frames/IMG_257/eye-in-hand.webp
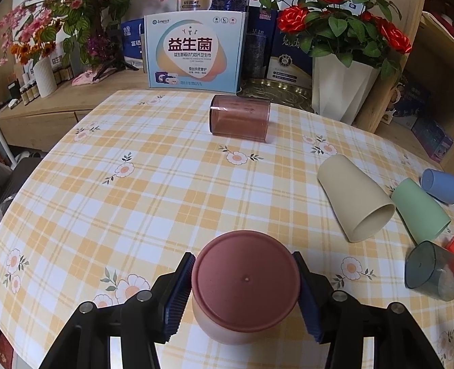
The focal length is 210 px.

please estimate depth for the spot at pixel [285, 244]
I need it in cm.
21.6 cm
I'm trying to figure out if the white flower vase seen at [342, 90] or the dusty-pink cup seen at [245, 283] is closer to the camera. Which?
the dusty-pink cup
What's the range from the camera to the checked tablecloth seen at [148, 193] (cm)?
25.4 cm
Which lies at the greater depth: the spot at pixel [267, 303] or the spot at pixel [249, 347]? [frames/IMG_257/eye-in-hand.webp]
the spot at pixel [249, 347]
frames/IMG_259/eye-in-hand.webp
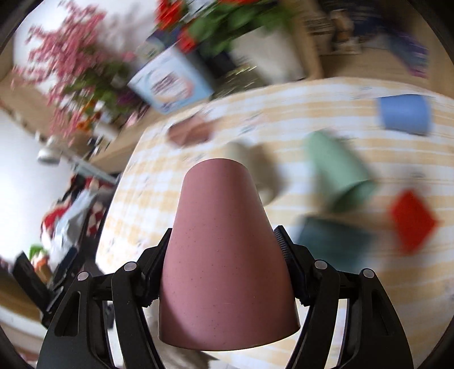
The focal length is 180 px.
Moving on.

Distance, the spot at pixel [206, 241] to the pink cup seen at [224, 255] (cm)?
1.2 cm
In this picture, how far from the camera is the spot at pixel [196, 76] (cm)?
49.4 cm
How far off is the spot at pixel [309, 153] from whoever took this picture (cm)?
22.4 cm
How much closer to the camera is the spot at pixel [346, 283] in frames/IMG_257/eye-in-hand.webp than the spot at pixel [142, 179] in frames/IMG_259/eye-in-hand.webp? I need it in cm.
31.4 cm
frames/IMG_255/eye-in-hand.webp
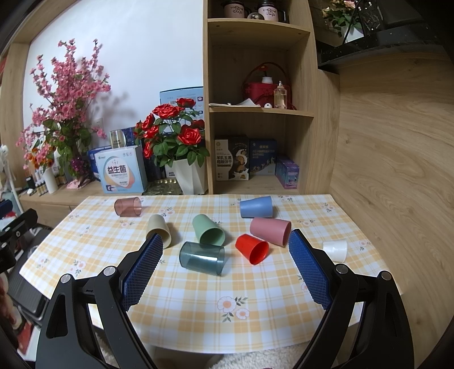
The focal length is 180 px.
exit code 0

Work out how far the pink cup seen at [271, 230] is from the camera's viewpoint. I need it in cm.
43.8 cm
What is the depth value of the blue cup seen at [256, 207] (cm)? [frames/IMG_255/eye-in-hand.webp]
55.3 cm
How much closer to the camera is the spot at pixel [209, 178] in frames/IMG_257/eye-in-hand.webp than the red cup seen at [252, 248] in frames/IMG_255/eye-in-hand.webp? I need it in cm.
10.0 cm
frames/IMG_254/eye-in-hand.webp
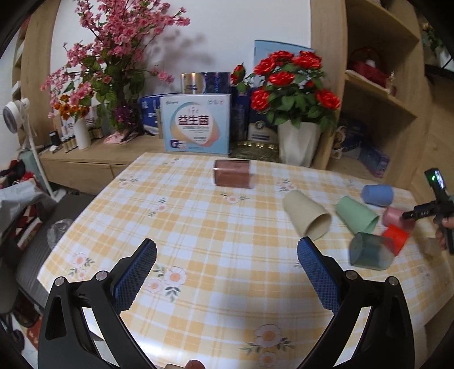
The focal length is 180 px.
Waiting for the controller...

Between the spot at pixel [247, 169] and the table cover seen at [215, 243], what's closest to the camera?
the table cover seen at [215, 243]
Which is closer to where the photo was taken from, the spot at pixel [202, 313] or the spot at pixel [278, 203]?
the spot at pixel [202, 313]
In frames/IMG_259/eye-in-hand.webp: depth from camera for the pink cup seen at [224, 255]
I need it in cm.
7.4 cm
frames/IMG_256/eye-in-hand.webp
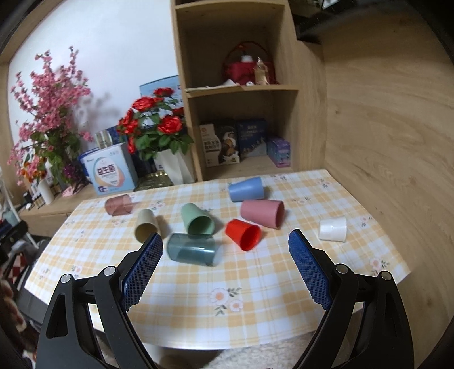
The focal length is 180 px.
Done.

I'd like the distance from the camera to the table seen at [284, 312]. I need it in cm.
24.1 cm
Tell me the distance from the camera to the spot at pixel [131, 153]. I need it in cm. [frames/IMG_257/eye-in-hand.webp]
30.6 cm
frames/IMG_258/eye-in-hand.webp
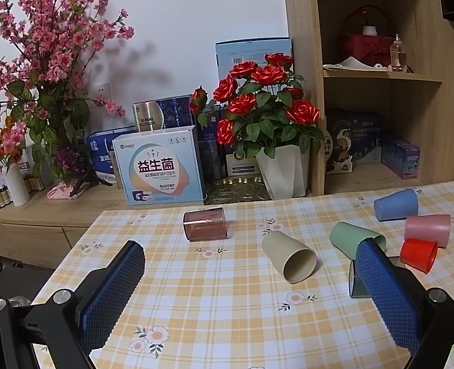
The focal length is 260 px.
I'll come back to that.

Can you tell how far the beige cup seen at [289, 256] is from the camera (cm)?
42.1 cm
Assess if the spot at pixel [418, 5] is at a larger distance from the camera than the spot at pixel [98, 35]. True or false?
false
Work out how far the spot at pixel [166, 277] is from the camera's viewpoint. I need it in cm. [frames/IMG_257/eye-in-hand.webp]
9.0 cm
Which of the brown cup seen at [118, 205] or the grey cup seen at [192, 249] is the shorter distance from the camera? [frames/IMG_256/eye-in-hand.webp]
the grey cup
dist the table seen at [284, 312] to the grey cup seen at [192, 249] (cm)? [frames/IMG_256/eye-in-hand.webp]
22.1 cm
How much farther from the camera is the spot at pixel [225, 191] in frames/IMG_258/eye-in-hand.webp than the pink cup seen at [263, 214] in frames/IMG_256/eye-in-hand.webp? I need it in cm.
48.4 cm
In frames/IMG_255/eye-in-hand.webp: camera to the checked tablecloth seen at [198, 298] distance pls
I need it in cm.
31.5 cm
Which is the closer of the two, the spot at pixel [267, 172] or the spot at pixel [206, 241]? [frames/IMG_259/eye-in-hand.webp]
the spot at pixel [206, 241]
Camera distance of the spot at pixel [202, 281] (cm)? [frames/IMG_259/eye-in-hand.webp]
6.6 cm
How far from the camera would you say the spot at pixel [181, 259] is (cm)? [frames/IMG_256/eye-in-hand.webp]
35.4 cm
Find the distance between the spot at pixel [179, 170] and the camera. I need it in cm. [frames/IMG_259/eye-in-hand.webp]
41.6 cm
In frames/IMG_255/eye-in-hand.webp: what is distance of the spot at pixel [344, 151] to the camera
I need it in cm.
57.4 cm
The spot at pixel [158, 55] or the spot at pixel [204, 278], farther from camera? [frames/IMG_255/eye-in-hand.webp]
the spot at pixel [158, 55]
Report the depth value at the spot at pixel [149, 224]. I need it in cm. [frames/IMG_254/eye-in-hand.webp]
34.1 cm
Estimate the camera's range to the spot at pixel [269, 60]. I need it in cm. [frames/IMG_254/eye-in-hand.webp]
39.6 cm
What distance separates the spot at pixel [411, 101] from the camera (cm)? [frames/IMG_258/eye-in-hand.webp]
73.7 cm
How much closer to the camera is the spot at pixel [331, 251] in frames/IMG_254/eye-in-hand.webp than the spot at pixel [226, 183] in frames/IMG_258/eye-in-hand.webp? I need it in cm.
65.8 cm
